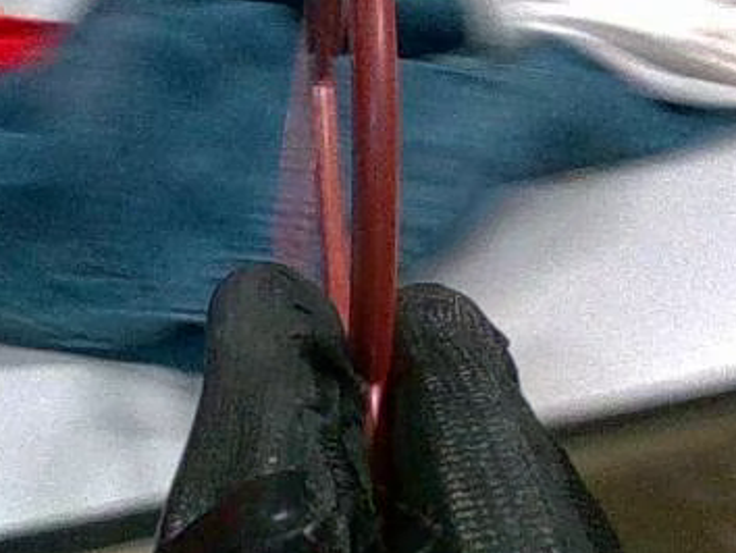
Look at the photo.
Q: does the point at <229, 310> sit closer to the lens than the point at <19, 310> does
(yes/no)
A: Yes
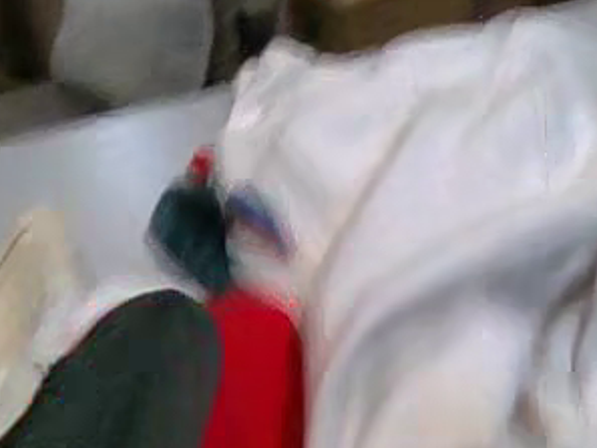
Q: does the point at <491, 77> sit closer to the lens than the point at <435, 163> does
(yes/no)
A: No
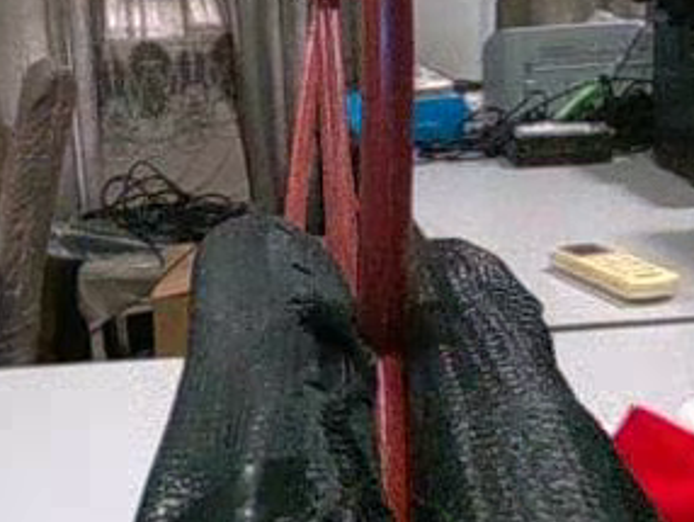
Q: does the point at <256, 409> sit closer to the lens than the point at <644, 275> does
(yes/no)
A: Yes
